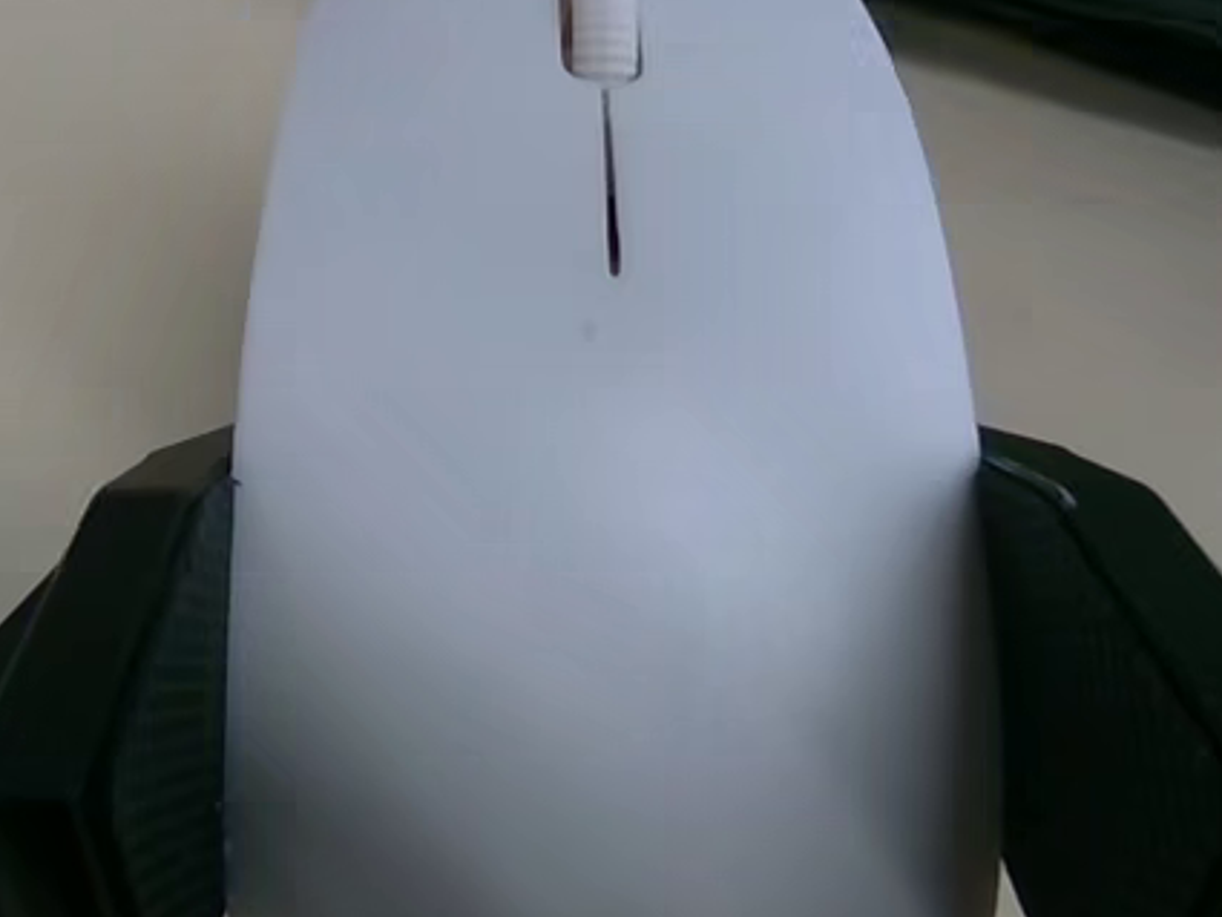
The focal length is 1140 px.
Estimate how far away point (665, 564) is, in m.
0.072
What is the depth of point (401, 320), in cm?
8.1
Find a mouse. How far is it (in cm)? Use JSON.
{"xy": [611, 714], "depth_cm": 6.9}
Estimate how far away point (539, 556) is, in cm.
7.2
